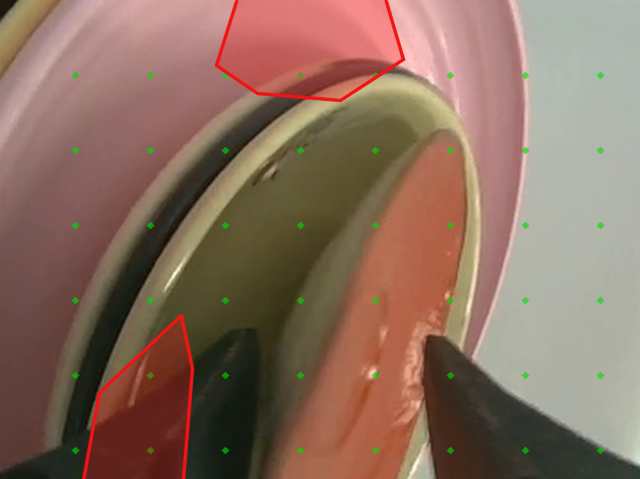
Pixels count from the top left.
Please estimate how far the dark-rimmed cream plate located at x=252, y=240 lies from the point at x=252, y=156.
0.7 inches
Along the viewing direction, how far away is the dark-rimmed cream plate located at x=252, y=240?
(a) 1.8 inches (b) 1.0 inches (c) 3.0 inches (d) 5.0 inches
d
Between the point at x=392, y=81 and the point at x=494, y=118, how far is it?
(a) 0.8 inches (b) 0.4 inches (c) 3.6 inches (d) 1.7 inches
c
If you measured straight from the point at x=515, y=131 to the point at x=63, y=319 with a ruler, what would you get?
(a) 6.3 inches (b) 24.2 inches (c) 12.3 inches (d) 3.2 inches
a
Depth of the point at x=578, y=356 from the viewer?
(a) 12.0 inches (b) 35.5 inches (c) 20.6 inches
a
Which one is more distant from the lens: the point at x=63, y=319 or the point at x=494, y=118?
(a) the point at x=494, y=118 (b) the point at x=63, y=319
a
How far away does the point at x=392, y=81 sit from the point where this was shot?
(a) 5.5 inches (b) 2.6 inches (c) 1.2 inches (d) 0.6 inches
a
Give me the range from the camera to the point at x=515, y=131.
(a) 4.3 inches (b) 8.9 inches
b
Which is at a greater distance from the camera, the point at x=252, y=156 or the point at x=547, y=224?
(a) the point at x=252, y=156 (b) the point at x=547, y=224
b
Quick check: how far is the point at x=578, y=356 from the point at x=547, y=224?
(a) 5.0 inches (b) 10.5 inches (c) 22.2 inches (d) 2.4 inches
d
